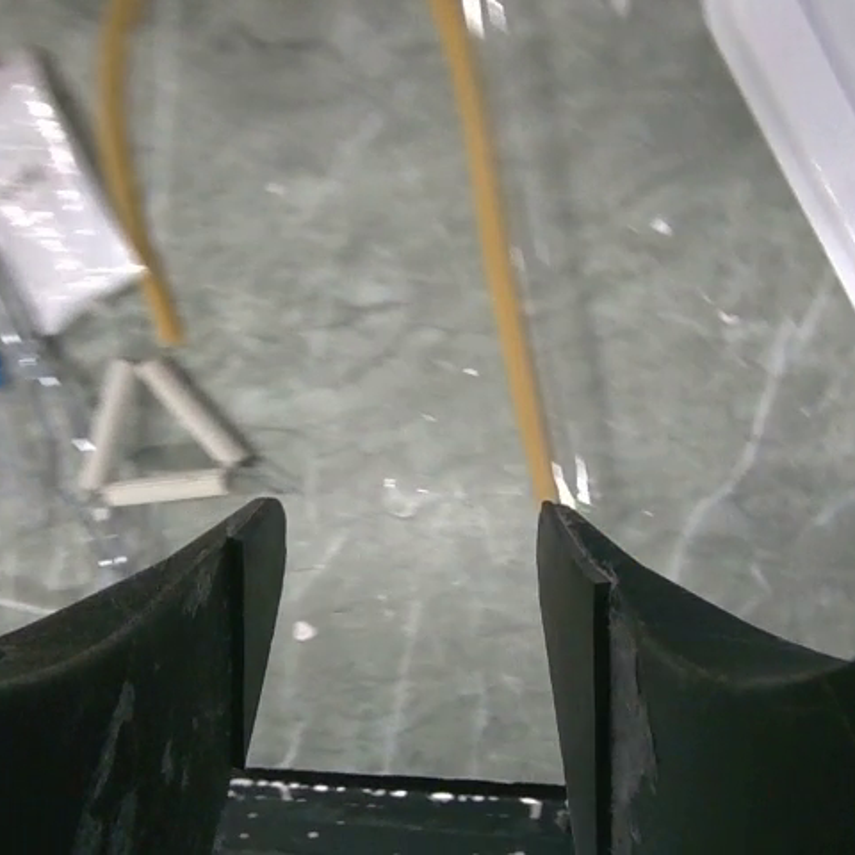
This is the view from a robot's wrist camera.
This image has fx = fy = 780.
Describe the white packet's position with the gripper's fingertips as the reference point: three values x, y, z in inches, camera axes x right, y down, z forward.
(-6.3, -4.7, 5.8)
Estimate where the white triangle is relative to the camera in 3D, returning x, y, z in inches with axes x right, y down, z forward.
(-3.8, 0.9, 12.1)
